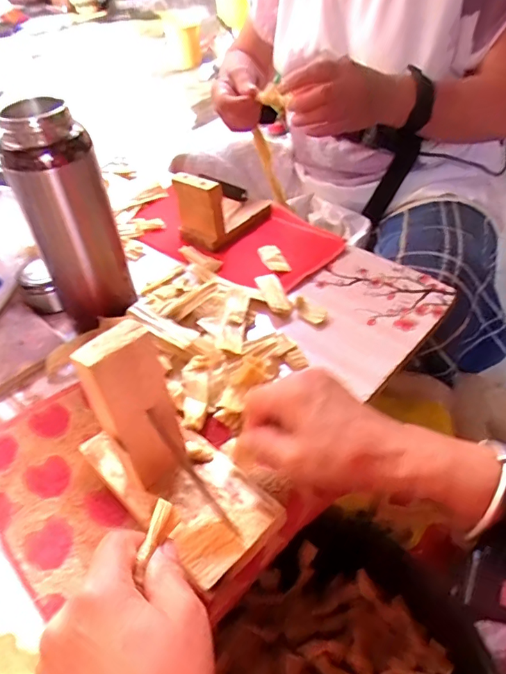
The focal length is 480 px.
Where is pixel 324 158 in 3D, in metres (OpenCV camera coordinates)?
(0.115, -0.284, 0.766)

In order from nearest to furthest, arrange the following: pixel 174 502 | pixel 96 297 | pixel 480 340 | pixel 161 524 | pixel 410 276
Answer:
1. pixel 161 524
2. pixel 174 502
3. pixel 96 297
4. pixel 410 276
5. pixel 480 340

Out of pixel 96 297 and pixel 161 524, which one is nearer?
pixel 161 524

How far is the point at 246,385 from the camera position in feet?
1.339

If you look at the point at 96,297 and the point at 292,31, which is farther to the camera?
the point at 292,31

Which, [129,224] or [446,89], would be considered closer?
[129,224]

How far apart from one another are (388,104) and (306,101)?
0.118m

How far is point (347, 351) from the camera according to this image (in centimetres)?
44.5

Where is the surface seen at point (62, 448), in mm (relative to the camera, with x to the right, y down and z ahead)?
(-152, 89, 384)

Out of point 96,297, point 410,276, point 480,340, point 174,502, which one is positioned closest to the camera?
point 174,502

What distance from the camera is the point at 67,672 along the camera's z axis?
0.210m

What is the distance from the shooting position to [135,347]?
0.278 m

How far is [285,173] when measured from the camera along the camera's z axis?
0.849 m

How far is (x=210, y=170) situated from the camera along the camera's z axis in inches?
31.33

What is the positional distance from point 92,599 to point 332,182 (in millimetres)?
719

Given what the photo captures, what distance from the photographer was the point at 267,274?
51.9 centimetres

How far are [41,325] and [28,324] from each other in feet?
0.047

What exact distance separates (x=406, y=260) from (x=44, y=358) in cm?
40.6

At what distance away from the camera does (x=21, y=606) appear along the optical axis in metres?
0.303

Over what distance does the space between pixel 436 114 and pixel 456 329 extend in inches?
16.34

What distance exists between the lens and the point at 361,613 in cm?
46.7

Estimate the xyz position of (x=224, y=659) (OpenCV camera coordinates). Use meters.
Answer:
(-0.027, 0.309, 0.459)

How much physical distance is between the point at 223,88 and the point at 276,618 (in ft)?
2.039
